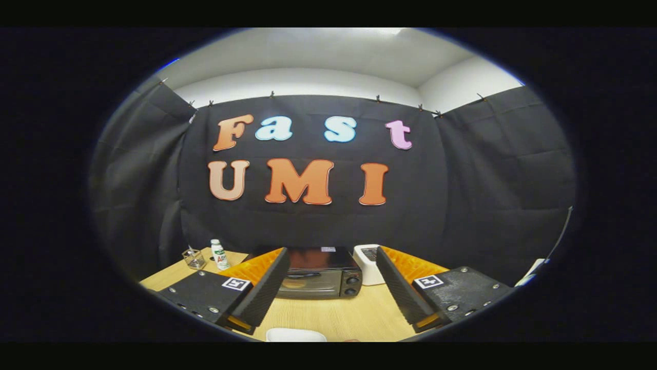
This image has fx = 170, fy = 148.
Tell me if the small white bottle at (220, 255) is farther away than the point at (264, 266).

Yes

Estimate, in the real 3D scene, the distance from the pale wooden table at (354, 316) to the small white bottle at (220, 255). Give it in m.

0.569

the depth at the toaster oven at (321, 277) (m)?

0.434

distance camera the pale wooden table at (354, 316)
Give it in m.

0.372

